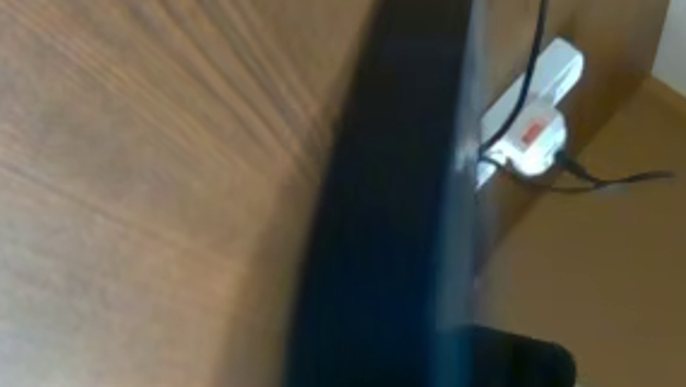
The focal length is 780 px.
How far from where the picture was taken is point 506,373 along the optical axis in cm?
20.0

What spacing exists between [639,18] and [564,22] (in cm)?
21.0

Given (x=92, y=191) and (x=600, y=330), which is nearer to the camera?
(x=92, y=191)

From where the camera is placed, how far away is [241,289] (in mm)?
505

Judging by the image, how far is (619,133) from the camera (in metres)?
1.020

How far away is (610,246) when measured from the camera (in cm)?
97.0

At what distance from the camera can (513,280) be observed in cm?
99.0

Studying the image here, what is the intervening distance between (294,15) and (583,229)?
73.0cm

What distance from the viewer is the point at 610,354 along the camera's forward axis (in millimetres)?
923

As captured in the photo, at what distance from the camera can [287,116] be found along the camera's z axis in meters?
0.405

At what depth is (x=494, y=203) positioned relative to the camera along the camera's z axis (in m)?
0.855

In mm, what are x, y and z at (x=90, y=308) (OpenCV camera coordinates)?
(-119, 55, 392)

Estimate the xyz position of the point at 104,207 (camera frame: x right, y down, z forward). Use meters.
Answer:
(-0.100, 0.006, 0.347)

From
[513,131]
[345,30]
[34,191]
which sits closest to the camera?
[34,191]

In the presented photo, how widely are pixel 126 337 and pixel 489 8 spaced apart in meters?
0.292

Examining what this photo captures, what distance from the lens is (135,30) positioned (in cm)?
28.8

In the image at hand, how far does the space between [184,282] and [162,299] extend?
14 millimetres

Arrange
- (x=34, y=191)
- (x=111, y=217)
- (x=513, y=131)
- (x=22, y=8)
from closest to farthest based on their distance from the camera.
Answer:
(x=22, y=8) < (x=34, y=191) < (x=111, y=217) < (x=513, y=131)

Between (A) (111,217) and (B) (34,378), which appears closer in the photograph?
(A) (111,217)

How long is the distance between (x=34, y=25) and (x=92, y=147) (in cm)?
6.9

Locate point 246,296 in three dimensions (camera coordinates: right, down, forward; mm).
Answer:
(-60, 66, 518)

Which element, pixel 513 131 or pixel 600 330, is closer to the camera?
pixel 513 131

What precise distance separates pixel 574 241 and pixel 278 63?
0.711m
